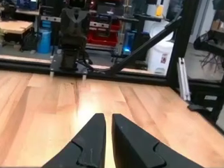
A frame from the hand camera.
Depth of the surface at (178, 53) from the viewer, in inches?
31.0in
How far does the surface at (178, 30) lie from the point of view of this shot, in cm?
76.1cm
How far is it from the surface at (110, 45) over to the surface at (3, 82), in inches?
160.3in
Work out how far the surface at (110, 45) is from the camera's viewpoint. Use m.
4.602m
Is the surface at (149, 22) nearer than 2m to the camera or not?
no
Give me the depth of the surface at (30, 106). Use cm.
50.8cm
